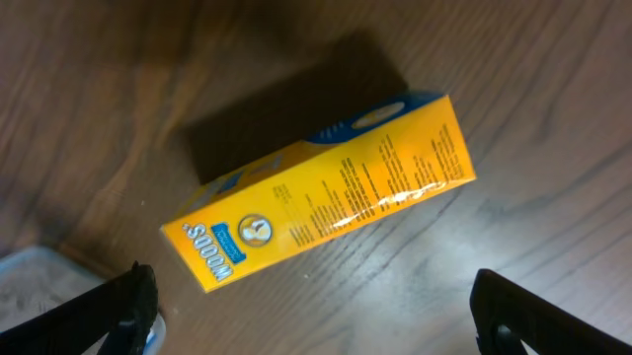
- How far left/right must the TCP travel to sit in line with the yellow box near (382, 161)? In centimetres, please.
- Right by 2.9 cm.
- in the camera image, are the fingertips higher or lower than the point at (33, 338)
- Higher.
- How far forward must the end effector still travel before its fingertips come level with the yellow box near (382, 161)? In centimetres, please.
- 5.5 cm.
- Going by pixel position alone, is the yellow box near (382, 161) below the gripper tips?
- No.
